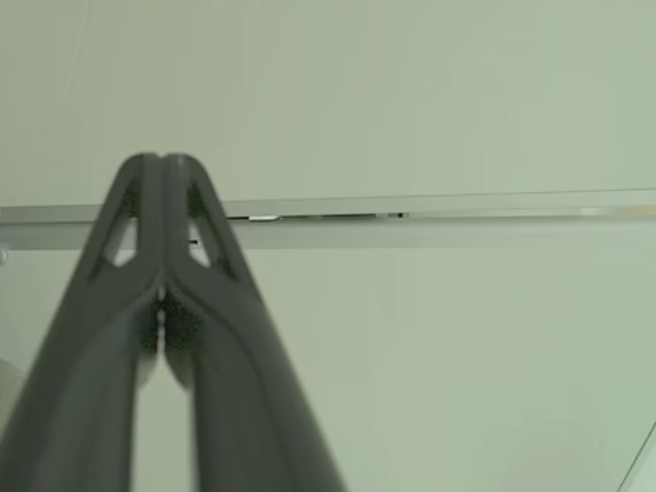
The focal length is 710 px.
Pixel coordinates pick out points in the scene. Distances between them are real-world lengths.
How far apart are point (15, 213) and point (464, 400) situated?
74.7cm

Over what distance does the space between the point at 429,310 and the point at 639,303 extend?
28.2 cm

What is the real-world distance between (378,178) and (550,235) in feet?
0.81

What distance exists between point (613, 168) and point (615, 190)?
0.03m

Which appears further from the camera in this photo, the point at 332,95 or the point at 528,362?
the point at 528,362

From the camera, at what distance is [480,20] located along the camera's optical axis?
2.548ft

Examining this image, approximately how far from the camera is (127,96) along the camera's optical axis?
0.77 metres

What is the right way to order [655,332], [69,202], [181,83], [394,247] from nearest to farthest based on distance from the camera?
[181,83], [69,202], [394,247], [655,332]

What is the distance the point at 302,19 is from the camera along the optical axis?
742 millimetres

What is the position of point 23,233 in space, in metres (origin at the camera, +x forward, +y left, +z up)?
(0.876, 0.393, 0.011)

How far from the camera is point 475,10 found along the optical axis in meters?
0.77

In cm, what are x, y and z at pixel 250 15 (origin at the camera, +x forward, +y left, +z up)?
(72.7, 7.6, 24.4)

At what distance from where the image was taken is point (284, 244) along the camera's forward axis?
95.1cm

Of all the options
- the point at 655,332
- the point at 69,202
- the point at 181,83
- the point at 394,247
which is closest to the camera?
the point at 181,83

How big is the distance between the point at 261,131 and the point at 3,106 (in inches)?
12.07

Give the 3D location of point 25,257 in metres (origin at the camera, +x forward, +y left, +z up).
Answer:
(0.903, 0.401, -0.022)

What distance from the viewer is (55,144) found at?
0.79 metres

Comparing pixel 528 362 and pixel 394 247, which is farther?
pixel 528 362

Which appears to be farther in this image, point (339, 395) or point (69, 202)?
point (339, 395)

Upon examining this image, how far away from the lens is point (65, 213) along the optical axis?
0.87 m

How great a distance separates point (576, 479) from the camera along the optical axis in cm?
139.8

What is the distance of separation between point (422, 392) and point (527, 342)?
172 millimetres

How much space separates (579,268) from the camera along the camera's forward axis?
105.0cm
